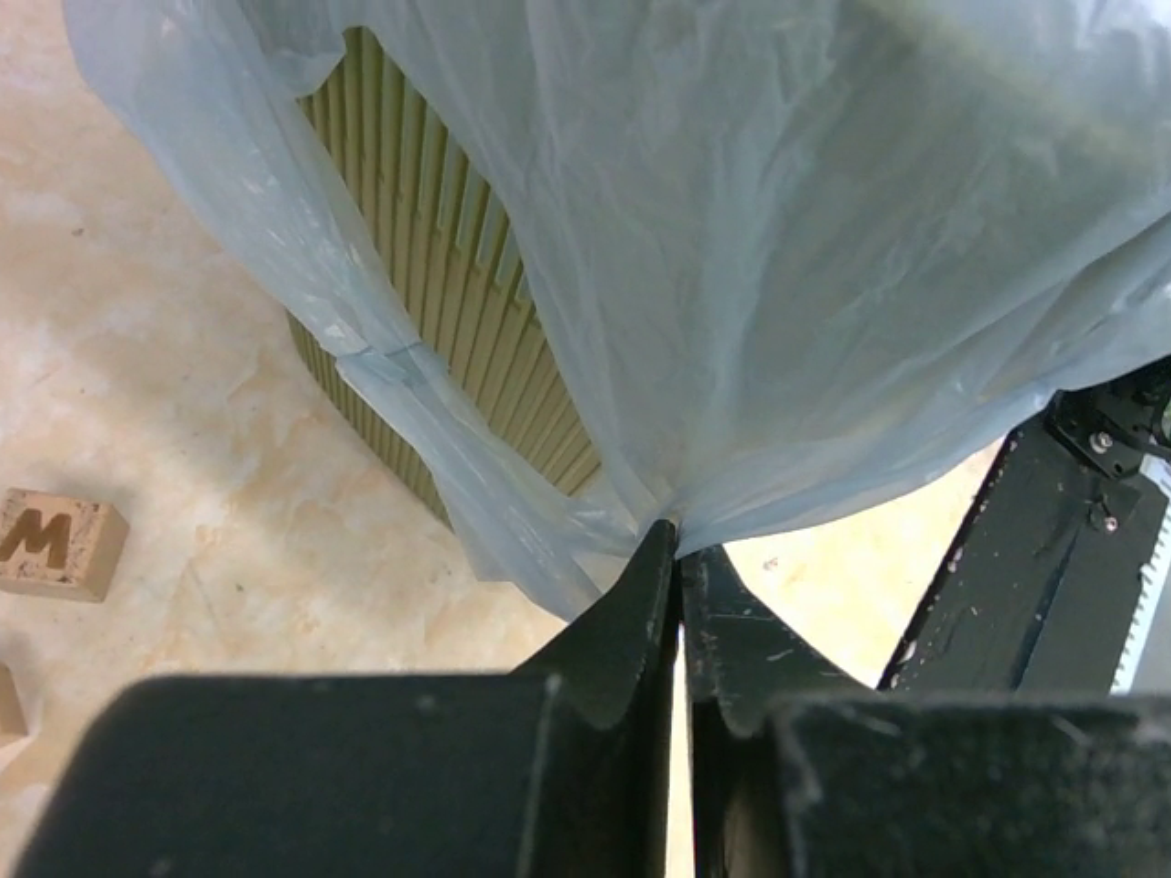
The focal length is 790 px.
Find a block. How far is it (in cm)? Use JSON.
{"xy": [55, 535], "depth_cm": 25.6}
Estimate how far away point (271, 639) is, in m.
0.30
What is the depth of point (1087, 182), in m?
0.08
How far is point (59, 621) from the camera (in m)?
0.27
